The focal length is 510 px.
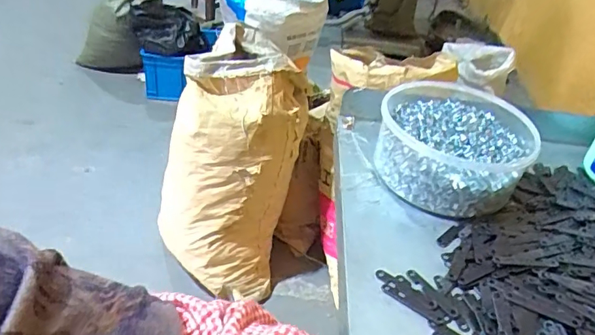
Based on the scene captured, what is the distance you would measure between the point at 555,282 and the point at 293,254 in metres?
1.18

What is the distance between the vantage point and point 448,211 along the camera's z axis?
0.47 m

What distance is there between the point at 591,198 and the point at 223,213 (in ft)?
2.92

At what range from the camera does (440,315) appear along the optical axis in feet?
1.24

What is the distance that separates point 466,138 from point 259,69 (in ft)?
2.52

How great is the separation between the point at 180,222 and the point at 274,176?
0.28 meters

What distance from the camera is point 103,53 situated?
225.7 centimetres

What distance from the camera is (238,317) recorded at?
276 millimetres

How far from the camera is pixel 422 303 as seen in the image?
0.39 meters

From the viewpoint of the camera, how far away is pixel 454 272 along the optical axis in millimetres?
413

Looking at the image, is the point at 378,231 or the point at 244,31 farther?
the point at 244,31

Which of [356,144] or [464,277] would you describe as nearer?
[464,277]

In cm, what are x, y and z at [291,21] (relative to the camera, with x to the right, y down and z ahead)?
(-1.8, -42.6, 148.9)

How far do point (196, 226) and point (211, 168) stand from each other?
0.18m

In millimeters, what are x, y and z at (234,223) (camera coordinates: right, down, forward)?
(-159, 141, 1280)

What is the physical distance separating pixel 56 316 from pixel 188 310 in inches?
3.31

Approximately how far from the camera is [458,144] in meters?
0.49

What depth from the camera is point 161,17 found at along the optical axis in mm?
2266

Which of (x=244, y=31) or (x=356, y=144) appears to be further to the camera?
(x=244, y=31)

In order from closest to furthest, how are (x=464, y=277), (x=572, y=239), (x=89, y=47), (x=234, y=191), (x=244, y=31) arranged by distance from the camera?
(x=464, y=277) < (x=572, y=239) < (x=234, y=191) < (x=244, y=31) < (x=89, y=47)

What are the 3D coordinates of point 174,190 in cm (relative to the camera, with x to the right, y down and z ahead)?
(-33.0, 6.2, 136.7)

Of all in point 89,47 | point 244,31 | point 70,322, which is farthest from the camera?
point 89,47

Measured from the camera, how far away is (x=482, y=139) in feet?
1.64
